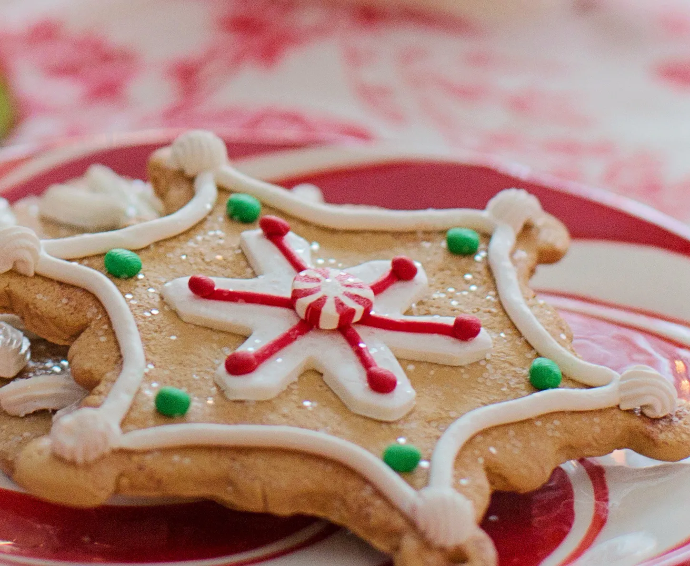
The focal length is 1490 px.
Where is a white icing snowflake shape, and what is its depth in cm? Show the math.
Position in the image: (325, 324)
Edge pixels: (162, 293), (485, 354)
Apparent size = sqrt((485 - 162)**2 + (354 - 293)**2) = 329 px
Physical size ~ 4.5 cm
Distance = focal length * physical size / apparent size = 1490 * 4.5 / 329 = 20.4 cm
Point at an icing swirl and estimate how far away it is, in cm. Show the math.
Position in the image: (101, 201)
Edge pixels: (38, 204), (158, 201)
Apparent size = sqrt((158 - 38)**2 + (204 - 201)**2) = 120 px
Physical size ~ 2.0 cm
Distance = focal length * physical size / apparent size = 1490 * 2.0 / 120 = 24.8 cm
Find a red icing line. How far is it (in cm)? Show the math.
Position in the image: (408, 325)
Edge pixels: (360, 320), (454, 331)
Apparent size = sqrt((454 - 360)**2 + (331 - 320)**2) = 95 px
Physical size ~ 1.3 cm
Distance = focal length * physical size / apparent size = 1490 * 1.3 / 95 = 20.4 cm
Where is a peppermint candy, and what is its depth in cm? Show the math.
Position in the image: (330, 298)
Edge pixels: (292, 291), (373, 304)
Apparent size = sqrt((373 - 292)**2 + (304 - 291)**2) = 82 px
Physical size ~ 1.1 cm
Distance = focal length * physical size / apparent size = 1490 * 1.1 / 82 = 20.0 cm
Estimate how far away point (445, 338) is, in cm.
20.2
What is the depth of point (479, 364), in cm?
20.2
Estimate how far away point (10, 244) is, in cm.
20.4
